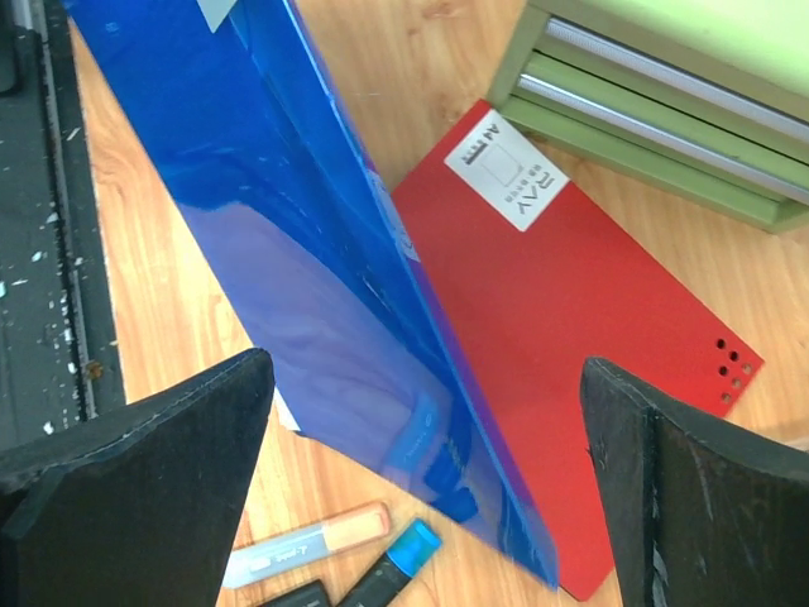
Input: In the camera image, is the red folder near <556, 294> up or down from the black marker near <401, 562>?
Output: up
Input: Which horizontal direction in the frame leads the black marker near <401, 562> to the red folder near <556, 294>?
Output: right
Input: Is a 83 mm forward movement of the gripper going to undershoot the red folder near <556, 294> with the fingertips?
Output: yes
